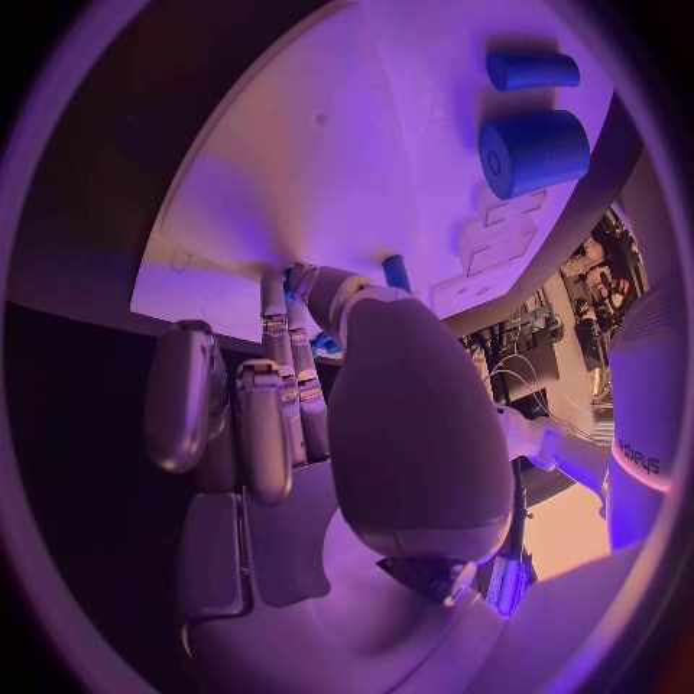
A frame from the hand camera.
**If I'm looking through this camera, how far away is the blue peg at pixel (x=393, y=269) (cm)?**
about 13 cm

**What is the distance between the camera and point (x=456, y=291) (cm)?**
about 22 cm

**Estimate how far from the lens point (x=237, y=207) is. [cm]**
about 8 cm

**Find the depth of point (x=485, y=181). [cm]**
about 9 cm

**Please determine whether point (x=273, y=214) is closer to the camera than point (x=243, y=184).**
no

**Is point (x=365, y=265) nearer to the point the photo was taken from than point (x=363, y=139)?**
no

